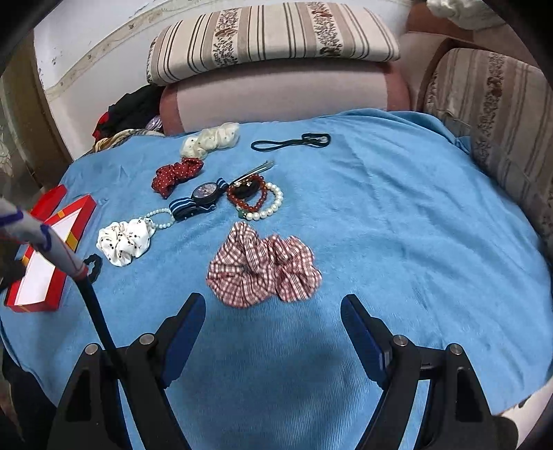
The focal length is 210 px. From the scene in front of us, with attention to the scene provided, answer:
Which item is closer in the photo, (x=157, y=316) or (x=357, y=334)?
(x=357, y=334)

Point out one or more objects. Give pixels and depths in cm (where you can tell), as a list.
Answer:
- watch (207, 192): 27.6 cm
- pink bolster (277, 97): 49.0 cm
- thin dark hair band (292, 142)
- checked scrunchie (264, 265): 17.2 cm

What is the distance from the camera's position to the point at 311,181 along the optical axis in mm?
297

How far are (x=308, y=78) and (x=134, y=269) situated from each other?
589 mm

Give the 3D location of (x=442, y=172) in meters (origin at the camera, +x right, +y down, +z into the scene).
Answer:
(0.302, -0.118, 0.274)

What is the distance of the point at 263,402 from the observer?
12.7 centimetres

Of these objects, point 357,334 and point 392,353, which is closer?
point 392,353

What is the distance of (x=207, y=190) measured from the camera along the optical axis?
0.28 metres

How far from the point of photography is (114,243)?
8.81 inches

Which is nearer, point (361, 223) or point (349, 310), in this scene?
point (349, 310)

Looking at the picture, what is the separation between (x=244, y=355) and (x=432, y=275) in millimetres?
197

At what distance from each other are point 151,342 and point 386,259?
210 millimetres

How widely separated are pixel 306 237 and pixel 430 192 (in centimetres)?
20.7

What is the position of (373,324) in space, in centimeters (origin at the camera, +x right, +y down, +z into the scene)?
(4.5, 3.9, 8.2)

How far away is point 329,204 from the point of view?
0.862ft

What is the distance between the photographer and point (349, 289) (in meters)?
0.18

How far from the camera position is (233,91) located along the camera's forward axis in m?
0.48

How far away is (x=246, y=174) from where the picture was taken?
1.033 feet
